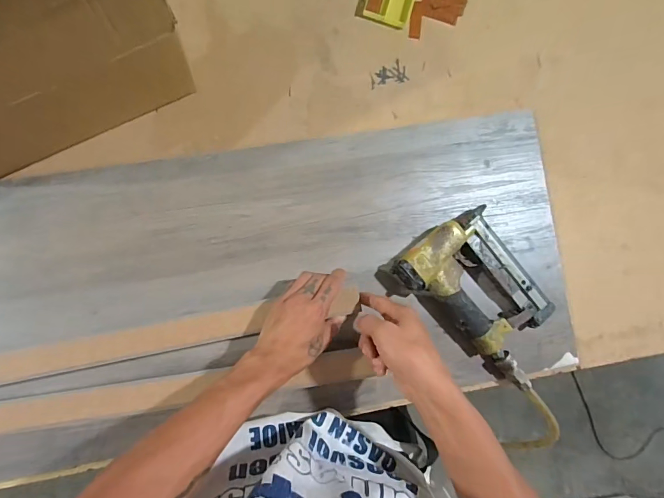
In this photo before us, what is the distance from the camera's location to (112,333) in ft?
1.489

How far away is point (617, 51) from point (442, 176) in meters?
0.355

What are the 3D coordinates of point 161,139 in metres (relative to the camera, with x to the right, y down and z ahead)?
(-0.233, -0.145, 0.515)

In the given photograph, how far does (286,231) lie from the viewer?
0.525 meters

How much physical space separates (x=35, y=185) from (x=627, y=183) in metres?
0.847

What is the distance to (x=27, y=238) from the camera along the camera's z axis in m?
0.458

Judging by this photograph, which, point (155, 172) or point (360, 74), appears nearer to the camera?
point (155, 172)

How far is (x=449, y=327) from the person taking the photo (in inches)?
21.15

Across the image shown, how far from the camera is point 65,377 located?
0.439 m

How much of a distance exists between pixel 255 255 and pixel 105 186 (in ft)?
0.684

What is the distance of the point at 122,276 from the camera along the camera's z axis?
0.466 metres

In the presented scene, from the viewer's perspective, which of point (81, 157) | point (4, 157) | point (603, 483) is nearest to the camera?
point (4, 157)

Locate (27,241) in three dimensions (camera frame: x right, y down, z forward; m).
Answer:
(-0.383, -0.008, 0.458)

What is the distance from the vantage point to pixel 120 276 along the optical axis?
465mm

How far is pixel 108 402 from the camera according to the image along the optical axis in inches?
17.23

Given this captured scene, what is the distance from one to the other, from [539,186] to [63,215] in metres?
0.650

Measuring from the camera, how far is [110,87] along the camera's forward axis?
1.421ft

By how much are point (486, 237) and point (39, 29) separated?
52.6 centimetres

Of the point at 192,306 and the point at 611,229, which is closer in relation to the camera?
the point at 192,306

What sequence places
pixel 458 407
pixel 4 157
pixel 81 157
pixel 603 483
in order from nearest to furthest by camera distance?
pixel 458 407
pixel 4 157
pixel 81 157
pixel 603 483

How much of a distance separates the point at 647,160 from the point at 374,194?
1.460 ft

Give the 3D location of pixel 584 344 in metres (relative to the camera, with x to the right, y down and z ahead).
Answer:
(0.364, 0.141, 0.575)
